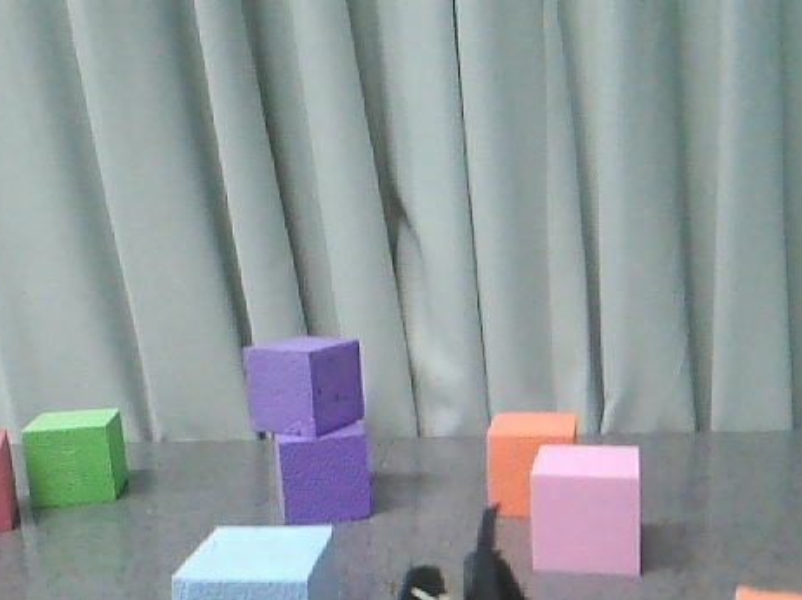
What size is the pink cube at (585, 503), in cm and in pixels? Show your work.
True span ~ 7.6 cm
Endpoints: (585, 446), (585, 571)
Apparent span = 571 - 446 = 125 px
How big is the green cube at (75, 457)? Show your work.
True span ~ 7.0 cm
Endpoints: (70, 411), (80, 501)
Apparent span = sqrt((80 - 70)**2 + (501 - 411)**2) = 91 px
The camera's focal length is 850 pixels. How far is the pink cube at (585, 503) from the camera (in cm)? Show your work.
Distance = focal length * true span / apparent span = 850 * 7.6 / 125 = 51.7 cm
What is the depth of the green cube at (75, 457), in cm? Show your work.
Distance = focal length * true span / apparent span = 850 * 7.0 / 91 = 65.4 cm
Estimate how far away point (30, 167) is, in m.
0.779
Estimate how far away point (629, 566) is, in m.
0.489
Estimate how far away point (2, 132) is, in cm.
77.4
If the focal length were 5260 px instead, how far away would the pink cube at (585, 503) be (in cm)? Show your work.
Distance = focal length * true span / apparent span = 5260 * 7.6 / 125 = 319.8 cm
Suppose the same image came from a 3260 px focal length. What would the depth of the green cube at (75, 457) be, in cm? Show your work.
Distance = focal length * true span / apparent span = 3260 * 7.0 / 91 = 250.8 cm
